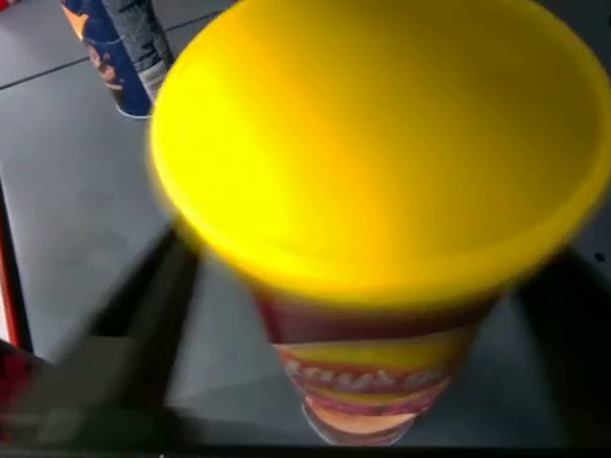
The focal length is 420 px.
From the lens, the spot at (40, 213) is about 32 cm away.
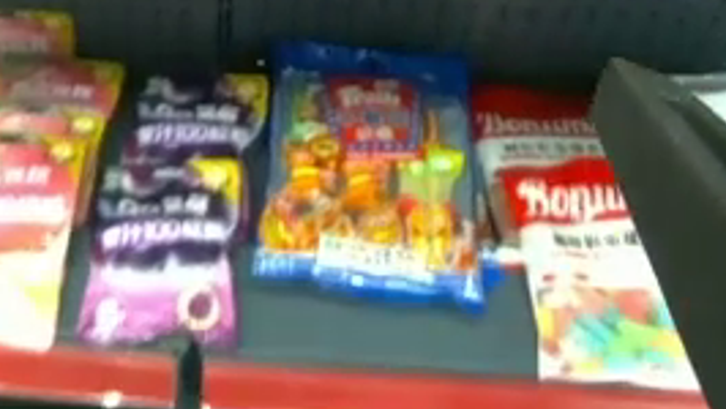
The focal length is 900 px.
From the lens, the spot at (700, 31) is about 79 cm away.
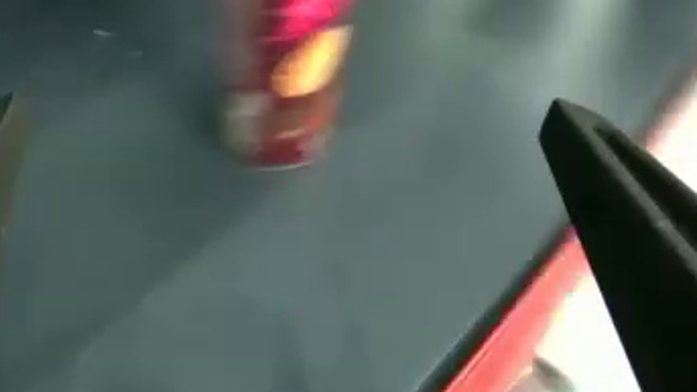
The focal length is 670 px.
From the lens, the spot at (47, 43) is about 38 cm away.
